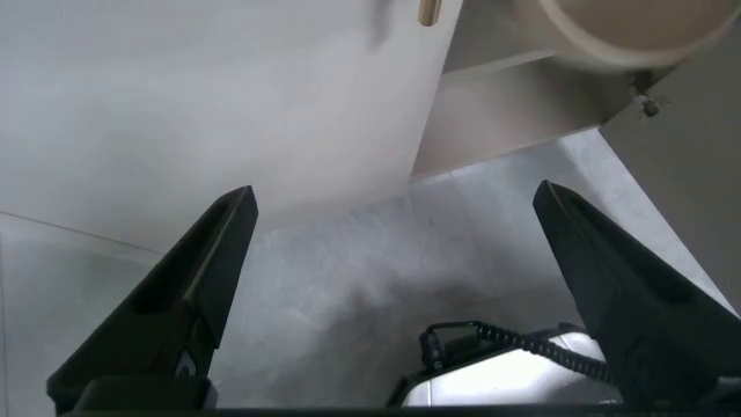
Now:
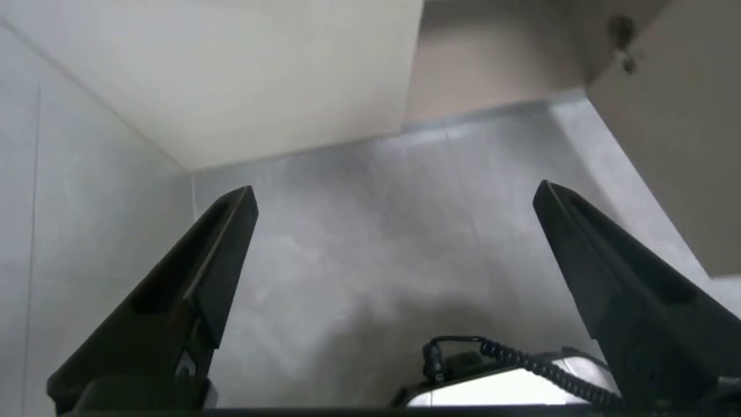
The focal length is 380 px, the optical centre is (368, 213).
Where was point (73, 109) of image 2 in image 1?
[55, 236]
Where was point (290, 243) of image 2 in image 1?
[298, 306]
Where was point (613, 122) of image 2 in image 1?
[627, 163]
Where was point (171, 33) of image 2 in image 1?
[154, 167]
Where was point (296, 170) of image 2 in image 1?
[297, 228]
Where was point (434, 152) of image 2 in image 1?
[439, 193]
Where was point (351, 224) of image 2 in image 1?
[360, 279]
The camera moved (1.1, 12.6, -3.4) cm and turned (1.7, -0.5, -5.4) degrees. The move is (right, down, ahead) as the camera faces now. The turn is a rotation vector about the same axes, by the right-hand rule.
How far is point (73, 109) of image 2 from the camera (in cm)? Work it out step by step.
In image 1: (55, 236)
Lens distortion: small
With the camera's turn undone = (55, 236) rotated by (-1.7, 0.5, 5.4) degrees = (59, 218)
Disparity in y = 218 - 109 = 109 px
Pixels from centre = 218 - 213 = 5 px
Depth = (focal length × move down - pixels from centre × move ahead) / disparity = (380 × 12.6 - 5 × (-3.4)) / 109 = (4788 - (-17)) / 109 = 4805 / 109 = 44.1 cm
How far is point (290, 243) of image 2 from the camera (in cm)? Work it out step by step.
In image 1: (298, 306)
Lens distortion: small
With the camera's turn undone = (298, 306) rotated by (-1.7, 0.5, 5.4) degrees = (292, 311)
Disparity in y = 311 - 243 = 68 px
Pixels from centre = 311 - 213 = 98 px
Depth = (focal length × move down - pixels from centre × move ahead) / disparity = (380 × 12.6 - 98 × (-3.4)) / 68 = (4788 - (-333.2)) / 68 = 5121.2 / 68 = 75.3 cm
